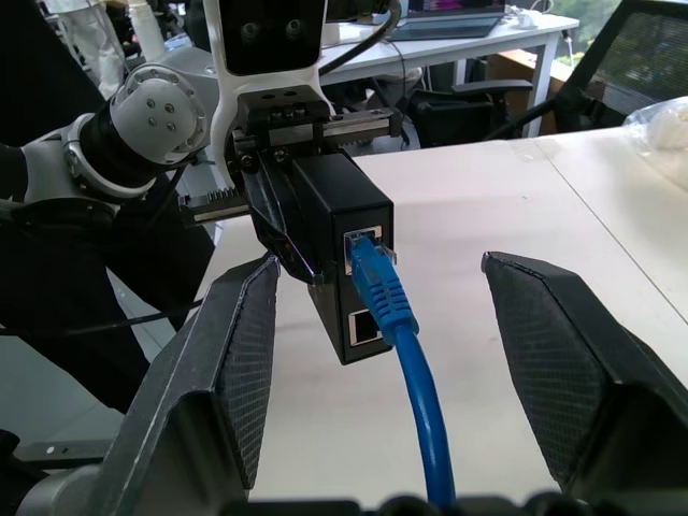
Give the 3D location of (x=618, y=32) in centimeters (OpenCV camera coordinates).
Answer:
(56.7, -45.5, 84.7)

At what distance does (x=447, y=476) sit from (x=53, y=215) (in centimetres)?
29.6

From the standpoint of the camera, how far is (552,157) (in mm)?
532

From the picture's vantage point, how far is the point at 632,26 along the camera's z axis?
0.824 metres

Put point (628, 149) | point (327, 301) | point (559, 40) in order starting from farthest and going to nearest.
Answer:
point (559, 40), point (628, 149), point (327, 301)

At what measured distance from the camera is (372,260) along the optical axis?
11.1cm

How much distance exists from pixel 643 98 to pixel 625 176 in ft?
1.545

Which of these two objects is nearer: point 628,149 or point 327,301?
point 327,301

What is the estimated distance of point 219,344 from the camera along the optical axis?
0.216 feet

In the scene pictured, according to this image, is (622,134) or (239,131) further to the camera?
(622,134)

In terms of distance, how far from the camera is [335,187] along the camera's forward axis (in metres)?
0.128

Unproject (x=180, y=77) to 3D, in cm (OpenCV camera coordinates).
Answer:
(-8.9, -10.1, 23.8)

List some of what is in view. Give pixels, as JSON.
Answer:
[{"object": "still-plugged blue Ethernet cable", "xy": [414, 367]}]

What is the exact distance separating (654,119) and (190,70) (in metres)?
0.513

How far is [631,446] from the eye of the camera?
0.199 feet

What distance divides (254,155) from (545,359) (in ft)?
0.413

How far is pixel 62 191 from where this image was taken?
275mm

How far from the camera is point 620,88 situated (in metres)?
0.835
